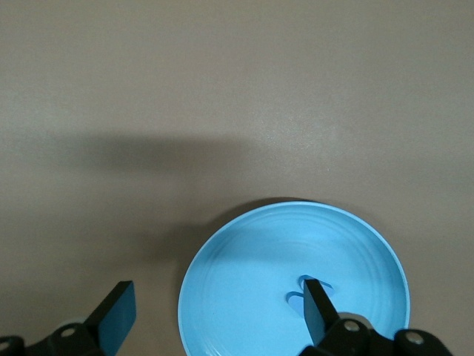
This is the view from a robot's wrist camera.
Quick question: up or down in the image to get the gripper closer to the blue plate seen at (x=244, y=296)?

down

Is it at most 60 mm in a straight line from the gripper's fingertips to the blue letter seen at (x=297, y=303)?

no

If the blue plate seen at (x=244, y=296) moves to the left, does it get farther from the gripper?

no

